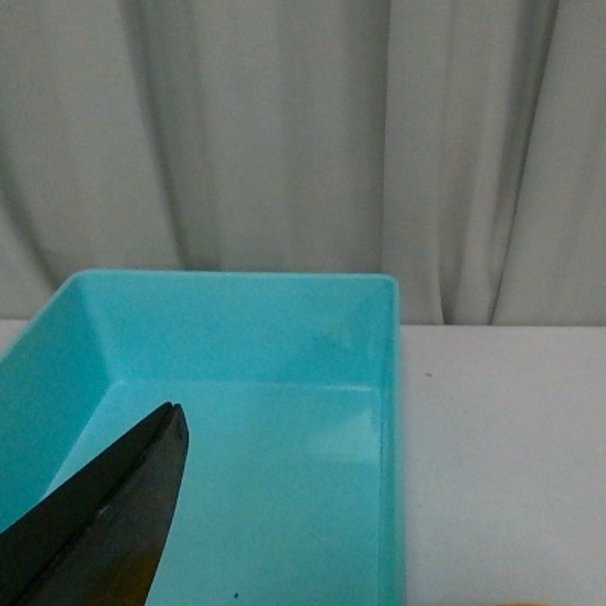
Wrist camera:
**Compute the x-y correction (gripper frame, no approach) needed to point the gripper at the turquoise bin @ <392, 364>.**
0.8cm right, then 16.5cm down.

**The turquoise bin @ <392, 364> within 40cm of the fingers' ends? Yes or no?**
Yes.

